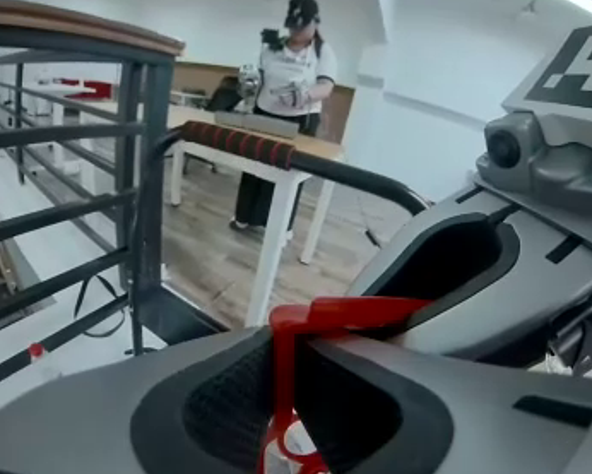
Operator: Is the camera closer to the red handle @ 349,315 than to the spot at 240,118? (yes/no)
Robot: Yes
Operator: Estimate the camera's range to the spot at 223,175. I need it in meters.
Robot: ~2.844 meters
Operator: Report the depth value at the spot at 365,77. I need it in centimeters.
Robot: ~335.4 centimeters
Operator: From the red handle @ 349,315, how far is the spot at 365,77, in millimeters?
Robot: ~4154 millimeters
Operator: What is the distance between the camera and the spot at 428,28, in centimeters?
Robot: ~279.6 centimeters
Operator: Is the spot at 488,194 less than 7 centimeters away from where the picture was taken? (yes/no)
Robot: No
